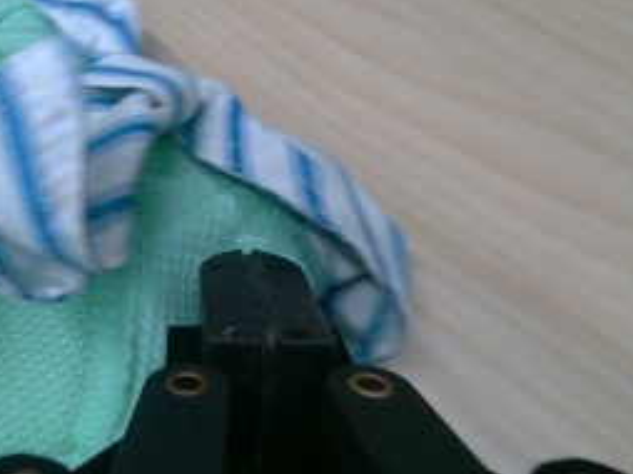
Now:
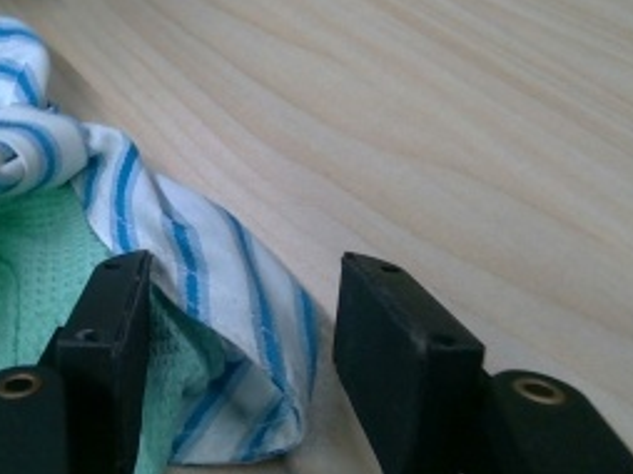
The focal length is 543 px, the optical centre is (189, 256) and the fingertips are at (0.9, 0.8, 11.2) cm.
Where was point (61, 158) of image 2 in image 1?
[186, 106]
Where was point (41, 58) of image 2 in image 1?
[133, 9]
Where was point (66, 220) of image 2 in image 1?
[167, 163]
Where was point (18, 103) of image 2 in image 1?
[127, 51]
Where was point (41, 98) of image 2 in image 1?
[141, 47]
